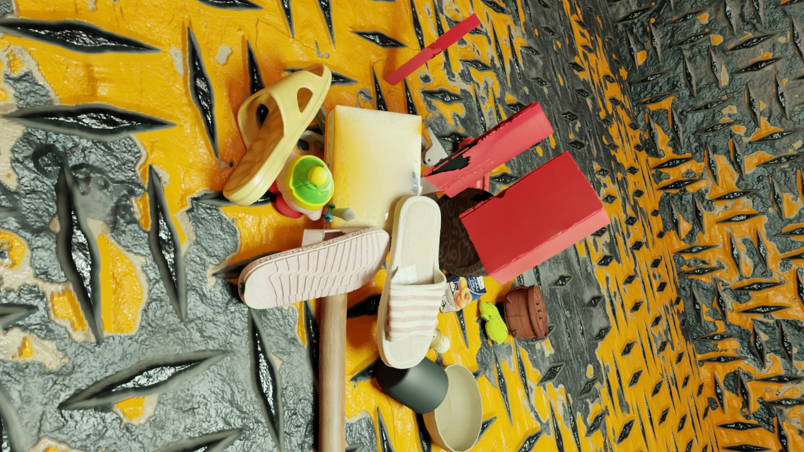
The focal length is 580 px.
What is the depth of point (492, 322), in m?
1.21
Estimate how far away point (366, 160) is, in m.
0.86
